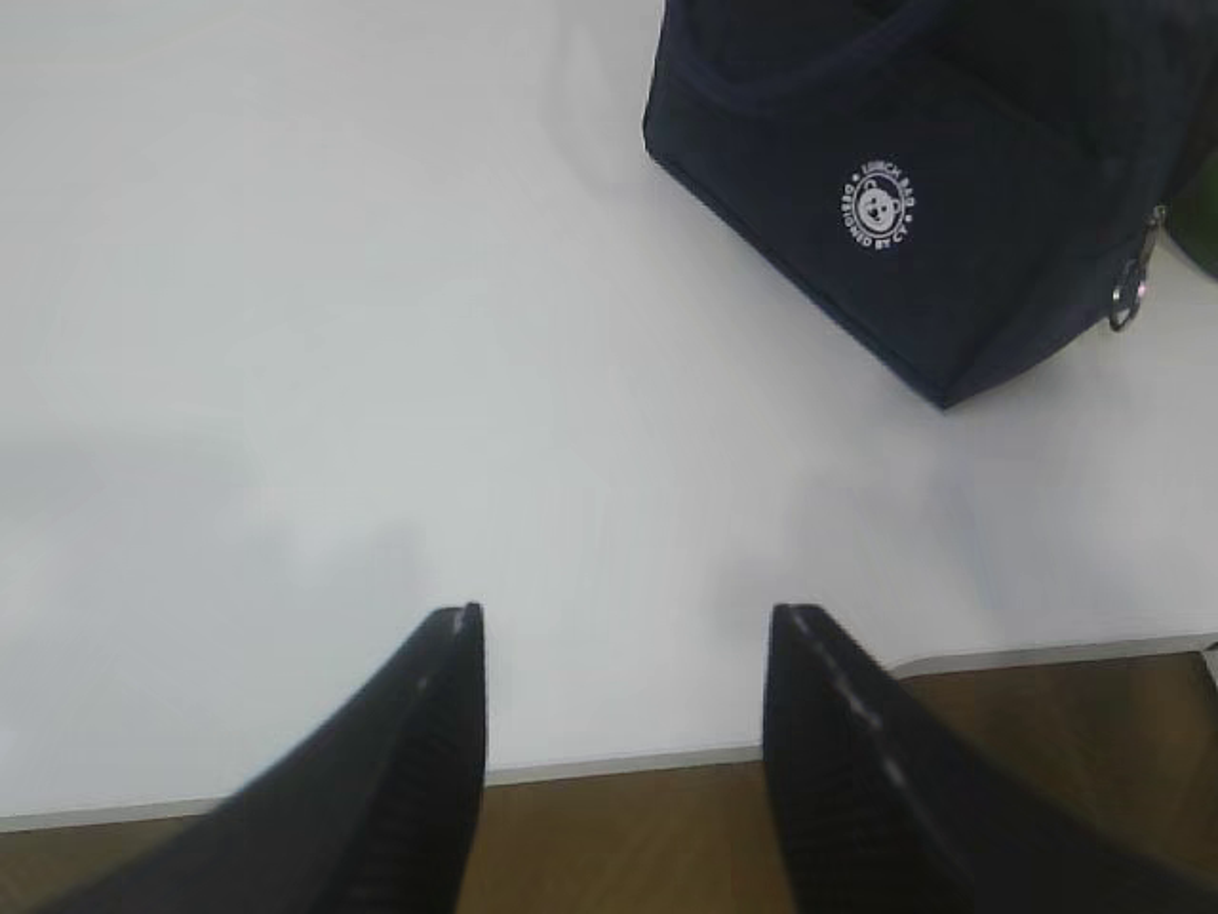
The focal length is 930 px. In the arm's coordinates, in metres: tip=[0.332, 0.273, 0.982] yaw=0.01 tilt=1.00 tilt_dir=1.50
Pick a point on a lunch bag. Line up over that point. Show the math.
Lunch bag: at (952, 174)
Where the gripper would land: below the image
Error right in the image ~ 0.116 m
Error up in the image ~ 0.205 m
Image right, in the arm's axes = (cos(yaw), sin(yaw)) = (cos(0.01), sin(0.01)) = (1.000, 0.010)
Image up, in the arm's axes = (-sin(yaw), cos(yaw)) = (-0.010, 1.000)
Move = error right * image right + error up * image up = 0.116 * (1.000, 0.010) + 0.205 * (-0.010, 1.000) = (0.114, 0.206) m
Goal = tip + move = (0.332, 0.273) + (0.114, 0.206) = (0.446, 0.479) m
Distance to move = sqrt(0.114**2 + 0.206**2) = 0.235 m
Lined up before moving (within 0.02 m)? 0.235 >= 0.02, so no
